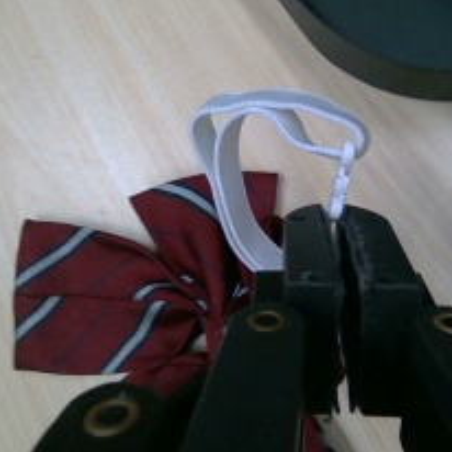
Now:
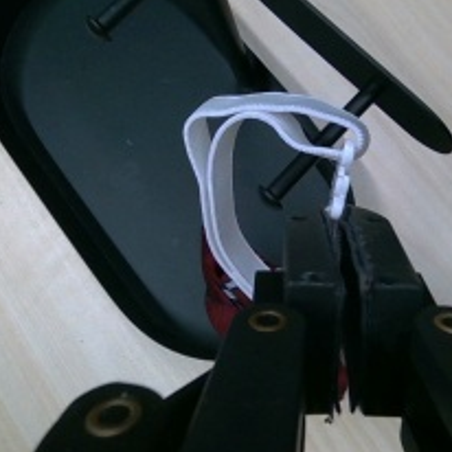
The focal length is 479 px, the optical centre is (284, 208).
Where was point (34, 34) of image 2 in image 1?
out of view
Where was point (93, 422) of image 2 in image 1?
on the gripper
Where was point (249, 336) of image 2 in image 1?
on the gripper
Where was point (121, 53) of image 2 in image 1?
out of view
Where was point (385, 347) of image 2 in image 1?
on the gripper
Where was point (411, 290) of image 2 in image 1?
on the gripper
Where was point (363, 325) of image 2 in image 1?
on the gripper
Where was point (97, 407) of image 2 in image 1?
on the gripper
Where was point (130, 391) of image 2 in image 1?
on the gripper
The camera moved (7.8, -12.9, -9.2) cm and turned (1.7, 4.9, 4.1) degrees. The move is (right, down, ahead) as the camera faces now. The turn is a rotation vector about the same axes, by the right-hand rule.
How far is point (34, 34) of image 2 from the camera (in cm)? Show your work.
Match in image 1: out of view, so can't triangulate
Depth by eye ≈ 33.1 cm
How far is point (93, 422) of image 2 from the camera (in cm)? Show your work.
Match in image 1: it moves with the camera, so can't triangulate
Depth by eye ≈ 5.4 cm
